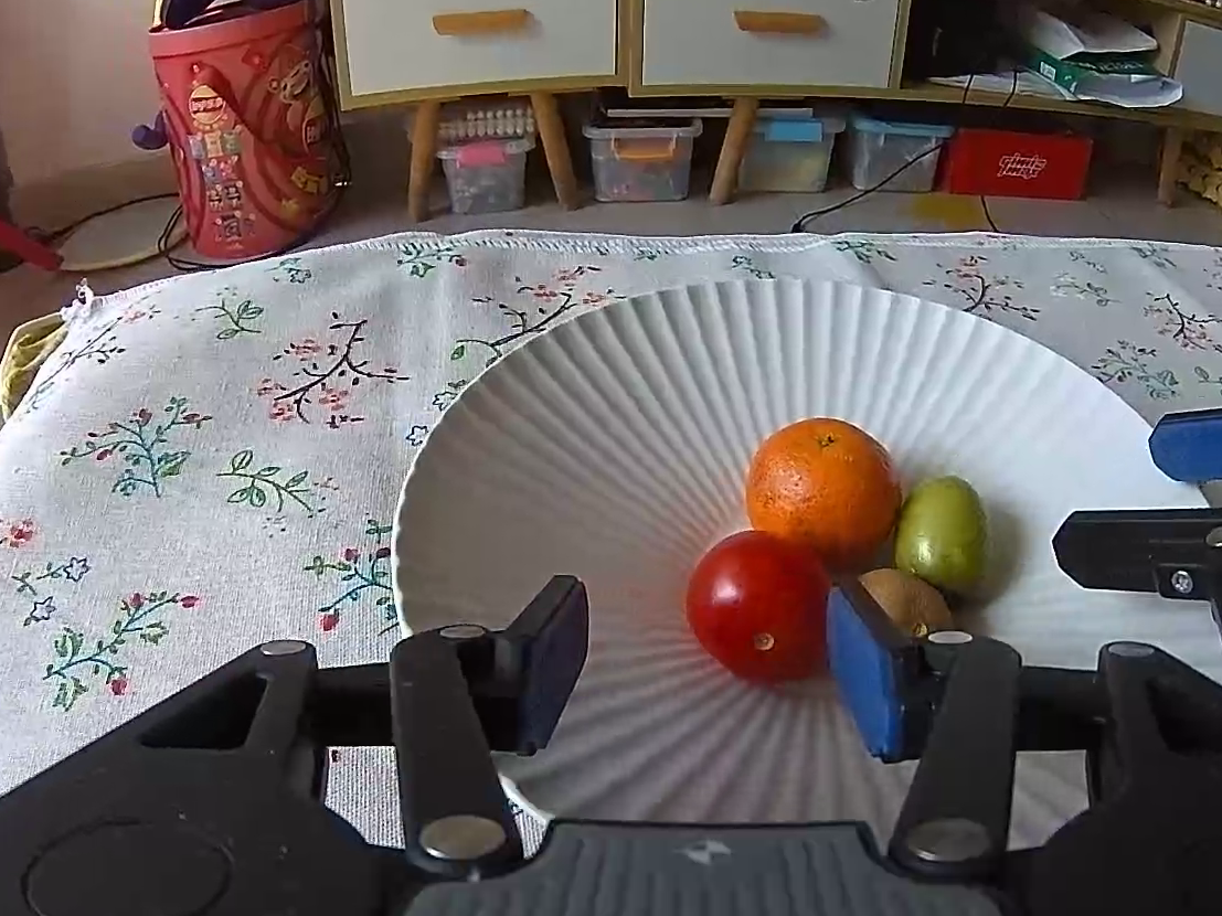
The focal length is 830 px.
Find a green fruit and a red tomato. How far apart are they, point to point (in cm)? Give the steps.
Green fruit: pixel (943, 529), depth: about 20.3 cm
Red tomato: pixel (760, 593), depth: about 18.0 cm
Offset across the image: about 5.0 cm
Depth offset = 20.3 - 18.0 = 2.3 cm
Straight-line distance = sqrt(offset across the image^2 + depth offset^2) = sqrt(5.0^2 + 2.3^2) = 5.5 cm
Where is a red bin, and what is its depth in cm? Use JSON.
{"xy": [244, 80], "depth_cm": 90.8}
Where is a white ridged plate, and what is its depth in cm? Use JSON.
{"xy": [594, 458], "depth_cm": 22.9}
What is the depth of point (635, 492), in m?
0.23
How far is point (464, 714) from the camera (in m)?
0.08
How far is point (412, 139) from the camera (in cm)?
105.8
